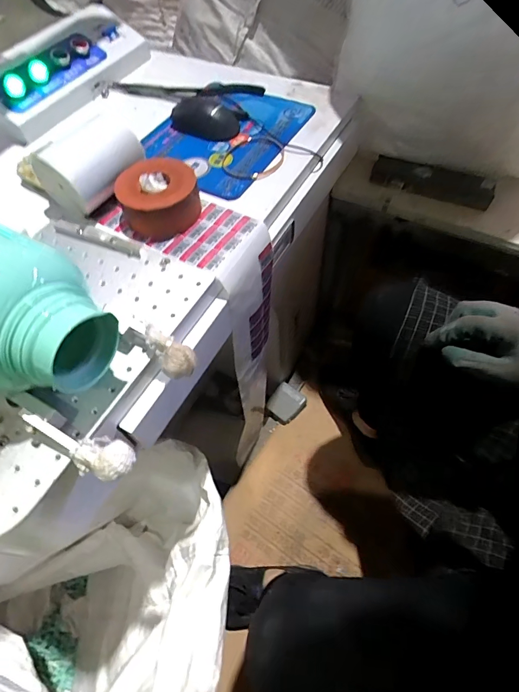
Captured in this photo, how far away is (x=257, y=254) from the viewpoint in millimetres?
498

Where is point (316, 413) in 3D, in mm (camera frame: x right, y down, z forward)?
(138, 164, 950)

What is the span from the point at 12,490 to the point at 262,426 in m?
0.647

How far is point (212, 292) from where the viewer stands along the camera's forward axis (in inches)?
18.58

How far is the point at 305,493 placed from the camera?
86.0cm

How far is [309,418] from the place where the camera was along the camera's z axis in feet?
3.104

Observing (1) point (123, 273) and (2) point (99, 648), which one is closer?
(1) point (123, 273)

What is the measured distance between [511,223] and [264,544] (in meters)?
0.758

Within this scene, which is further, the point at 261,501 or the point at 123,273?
the point at 261,501

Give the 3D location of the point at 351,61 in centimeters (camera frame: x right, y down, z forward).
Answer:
(18.1, -55.6, 76.9)

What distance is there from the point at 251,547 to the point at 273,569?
10.8cm

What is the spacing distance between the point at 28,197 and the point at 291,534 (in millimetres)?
764

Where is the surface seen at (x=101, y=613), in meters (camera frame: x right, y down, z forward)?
(-0.319, 0.541, 0.795)

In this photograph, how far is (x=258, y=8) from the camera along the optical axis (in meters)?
1.008

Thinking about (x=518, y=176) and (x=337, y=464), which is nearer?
(x=518, y=176)

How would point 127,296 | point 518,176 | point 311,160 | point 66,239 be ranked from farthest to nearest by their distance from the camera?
point 518,176, point 311,160, point 66,239, point 127,296

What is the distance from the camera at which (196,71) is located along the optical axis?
0.788m

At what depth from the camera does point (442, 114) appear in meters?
0.630

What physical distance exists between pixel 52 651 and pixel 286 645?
73.6cm

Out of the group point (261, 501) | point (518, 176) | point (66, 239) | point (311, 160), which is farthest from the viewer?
point (261, 501)

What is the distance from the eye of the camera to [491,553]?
1.442 feet

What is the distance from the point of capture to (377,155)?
2.393ft

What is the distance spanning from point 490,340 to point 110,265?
1.440 ft
